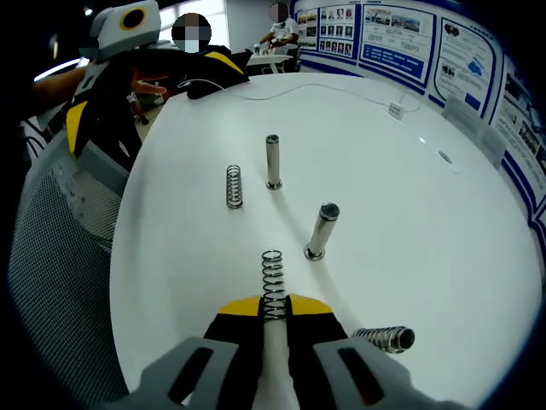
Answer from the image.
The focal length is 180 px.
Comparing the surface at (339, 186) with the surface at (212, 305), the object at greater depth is the surface at (339, 186).
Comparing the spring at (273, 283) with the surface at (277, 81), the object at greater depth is the surface at (277, 81).
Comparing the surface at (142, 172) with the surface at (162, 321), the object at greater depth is the surface at (142, 172).
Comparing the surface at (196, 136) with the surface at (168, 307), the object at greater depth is the surface at (196, 136).
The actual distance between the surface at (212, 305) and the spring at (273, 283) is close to 5.0 centimeters.
